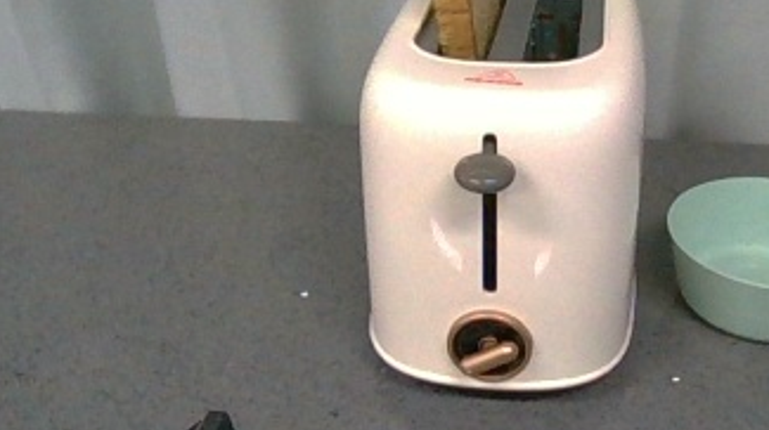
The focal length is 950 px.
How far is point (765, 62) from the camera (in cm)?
70.4
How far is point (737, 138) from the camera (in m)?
0.751
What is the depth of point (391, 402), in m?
0.470
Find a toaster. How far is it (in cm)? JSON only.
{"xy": [502, 159], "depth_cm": 38.2}
